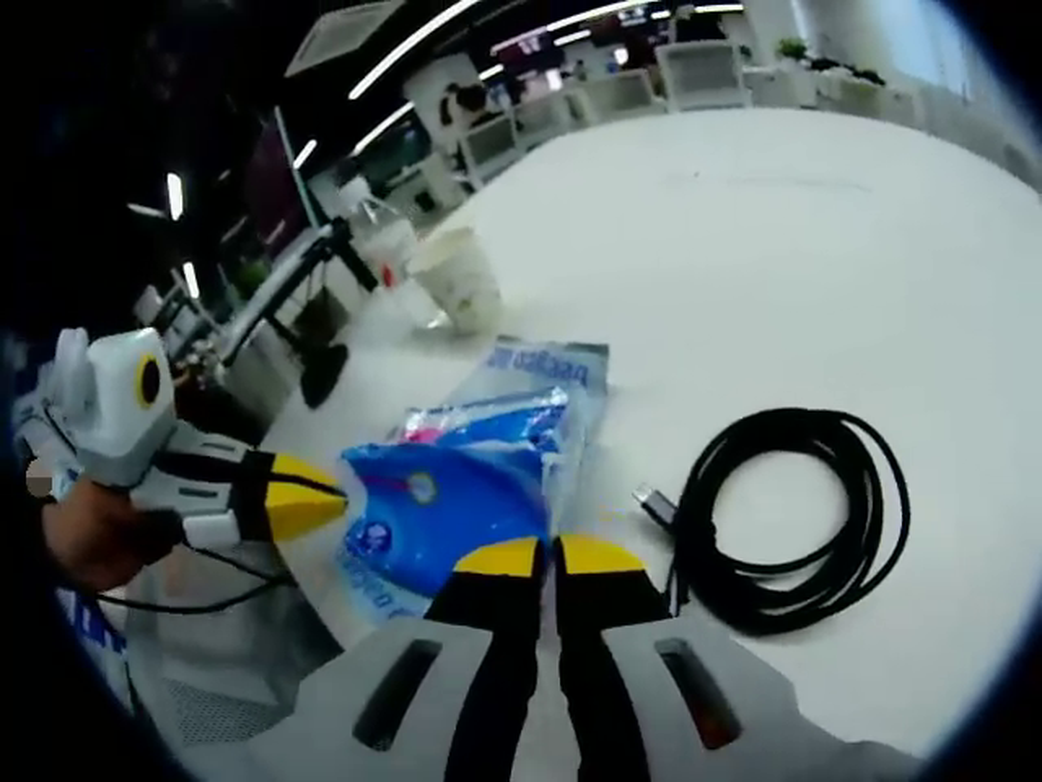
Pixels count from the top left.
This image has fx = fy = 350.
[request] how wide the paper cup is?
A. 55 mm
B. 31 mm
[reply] A
